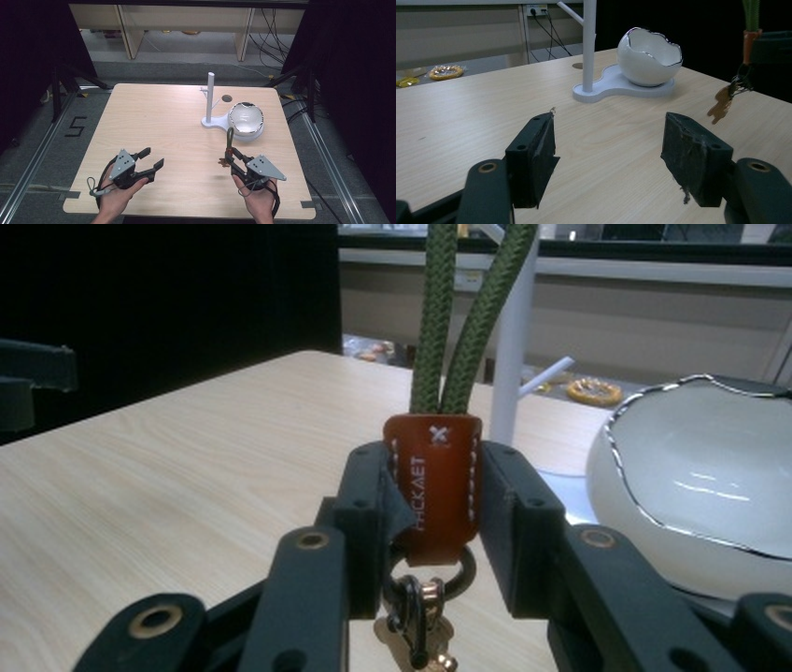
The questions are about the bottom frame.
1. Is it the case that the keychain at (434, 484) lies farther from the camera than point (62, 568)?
No.
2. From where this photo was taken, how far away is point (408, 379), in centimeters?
60.3 centimeters.
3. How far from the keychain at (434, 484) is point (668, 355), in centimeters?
168.1 centimeters.
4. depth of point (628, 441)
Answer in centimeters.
26.6 centimeters.
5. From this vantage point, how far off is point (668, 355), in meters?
1.425 meters.
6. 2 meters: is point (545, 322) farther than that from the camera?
No.
